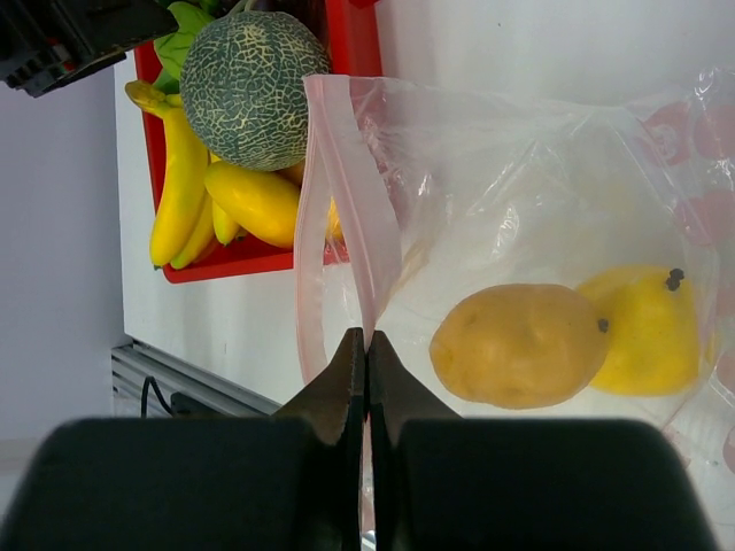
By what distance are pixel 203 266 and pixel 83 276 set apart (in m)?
0.40

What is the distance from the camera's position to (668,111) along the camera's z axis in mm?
275

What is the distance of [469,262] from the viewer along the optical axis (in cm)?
35.7

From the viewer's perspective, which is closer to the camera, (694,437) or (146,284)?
(694,437)

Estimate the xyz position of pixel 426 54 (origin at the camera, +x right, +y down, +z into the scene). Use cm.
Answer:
(4.5, -18.6, 36.7)

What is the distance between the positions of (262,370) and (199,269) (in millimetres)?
150

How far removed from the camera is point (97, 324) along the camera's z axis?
2.478 feet

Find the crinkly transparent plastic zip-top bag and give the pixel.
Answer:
(539, 172)

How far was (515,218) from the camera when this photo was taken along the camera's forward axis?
1.105ft

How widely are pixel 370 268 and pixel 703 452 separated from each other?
27.5cm

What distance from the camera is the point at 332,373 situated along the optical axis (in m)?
0.10

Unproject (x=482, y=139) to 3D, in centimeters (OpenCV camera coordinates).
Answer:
(8.5, -10.8, 34.3)

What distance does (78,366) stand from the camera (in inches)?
29.28

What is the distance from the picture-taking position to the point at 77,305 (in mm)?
726

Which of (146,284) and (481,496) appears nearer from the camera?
(481,496)

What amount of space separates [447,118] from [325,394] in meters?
0.31

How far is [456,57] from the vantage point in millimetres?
352

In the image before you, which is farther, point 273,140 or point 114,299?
point 114,299

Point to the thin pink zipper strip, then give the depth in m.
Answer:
(345,195), 0.148 m
